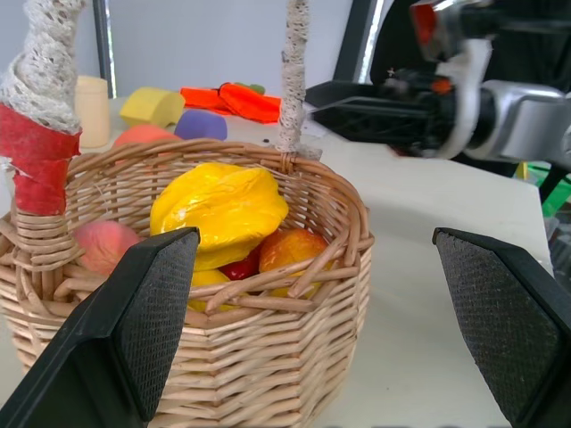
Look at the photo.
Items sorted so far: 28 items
<question>How much distance separates the camera from the point @ column 291, row 251?</question>
<answer>220 millimetres</answer>
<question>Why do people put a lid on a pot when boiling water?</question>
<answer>A lid traps heat, so the water boils faster.</answer>
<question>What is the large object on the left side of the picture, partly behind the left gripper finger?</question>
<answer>It is a woven wicker basket.</answer>
<question>Determine whether point column 415, row 85 is positioned farther from the camera than point column 299, row 414. (yes/no)</question>
<answer>yes</answer>
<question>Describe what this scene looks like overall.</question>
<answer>Two dark gripper fingers reach in from the bottom edges toward a pale tabletop. A woven basket holding colorful fruit-like items stands on the left, with more colorful objects behind it. Part of another robotic device can be seen at the upper right.</answer>
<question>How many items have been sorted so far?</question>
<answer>So far, 28 items have been sorted.</answer>
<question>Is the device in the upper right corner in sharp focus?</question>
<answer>No, it looks blurry.</answer>
<question>Given point column 485, row 374 and point column 463, row 28, return the one farther from the camera.</question>
<answer>point column 463, row 28</answer>
